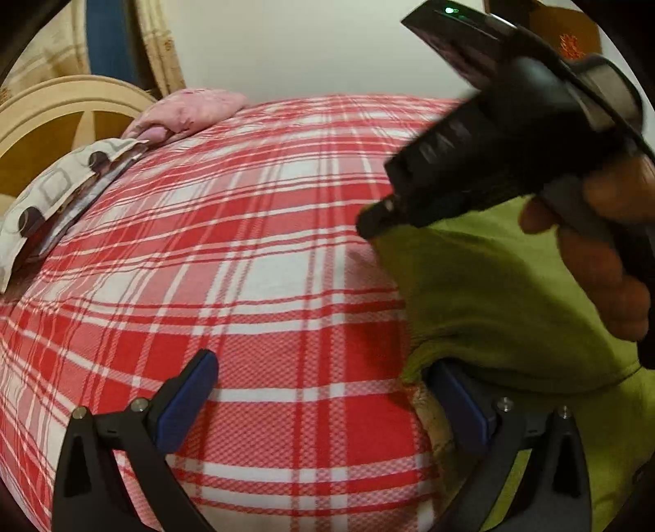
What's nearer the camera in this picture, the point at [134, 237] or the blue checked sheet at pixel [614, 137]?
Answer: Not in frame.
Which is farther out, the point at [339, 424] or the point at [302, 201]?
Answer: point at [302, 201]
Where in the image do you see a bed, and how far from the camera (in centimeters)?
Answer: [262, 254], 18.5 cm
